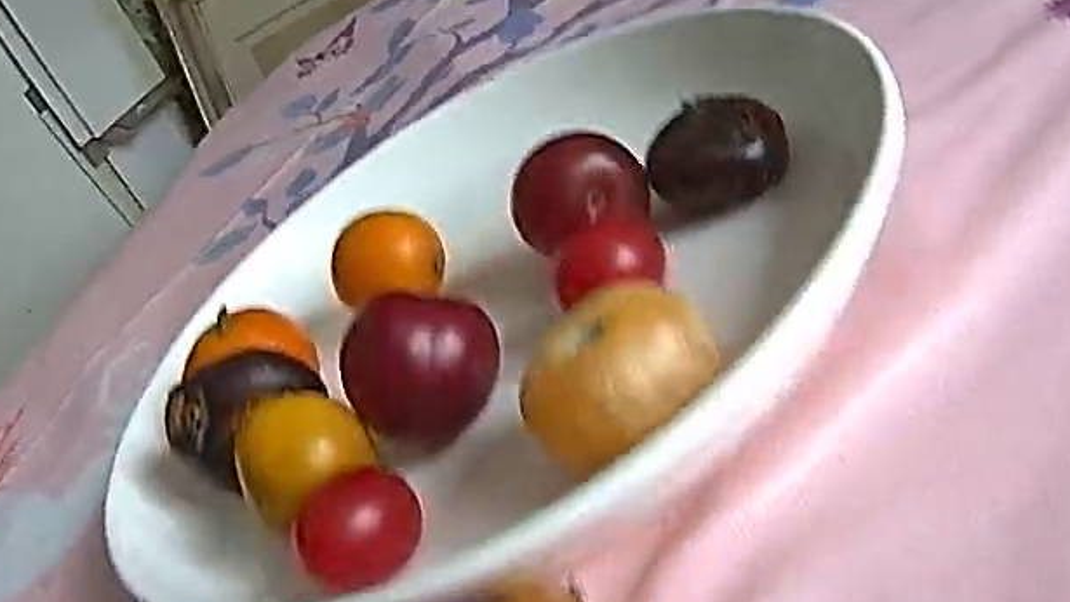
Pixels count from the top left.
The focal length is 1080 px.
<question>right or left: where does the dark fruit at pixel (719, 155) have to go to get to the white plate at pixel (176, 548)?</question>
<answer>Left.</answer>
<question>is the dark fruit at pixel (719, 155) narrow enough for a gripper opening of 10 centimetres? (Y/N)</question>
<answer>Y.</answer>
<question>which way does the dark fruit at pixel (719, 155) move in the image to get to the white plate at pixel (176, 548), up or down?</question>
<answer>Down.</answer>
